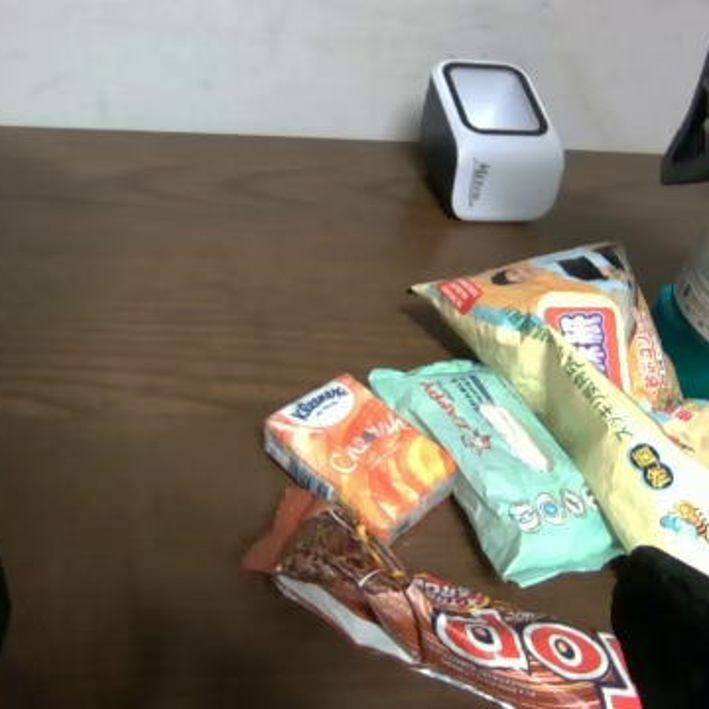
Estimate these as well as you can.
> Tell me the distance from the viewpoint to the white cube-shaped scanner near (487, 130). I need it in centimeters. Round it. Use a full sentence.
Along the camera's viewing axis, the white cube-shaped scanner near (487, 130) is 48 centimeters out.
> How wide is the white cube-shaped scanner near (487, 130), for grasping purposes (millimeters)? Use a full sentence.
The breadth of the white cube-shaped scanner near (487, 130) is about 109 millimeters.
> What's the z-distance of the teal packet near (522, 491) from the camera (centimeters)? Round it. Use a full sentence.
The teal packet near (522, 491) has a depth from the camera of 27 centimeters.
